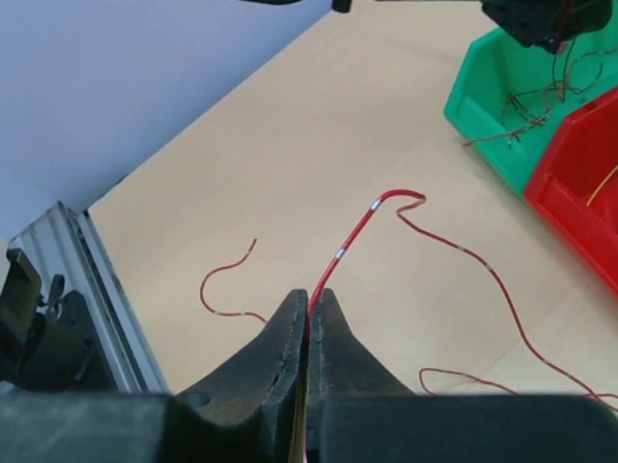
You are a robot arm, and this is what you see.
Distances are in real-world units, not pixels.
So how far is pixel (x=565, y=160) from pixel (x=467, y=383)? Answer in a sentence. My estimate is 6.5 in.
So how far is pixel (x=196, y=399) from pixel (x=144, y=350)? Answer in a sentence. My estimate is 17.9 in.
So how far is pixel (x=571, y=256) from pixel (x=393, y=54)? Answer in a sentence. My estimate is 13.3 in.
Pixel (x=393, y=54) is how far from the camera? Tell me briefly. Approximately 23.7 in.
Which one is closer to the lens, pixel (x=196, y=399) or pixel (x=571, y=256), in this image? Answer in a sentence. Pixel (x=196, y=399) is closest.
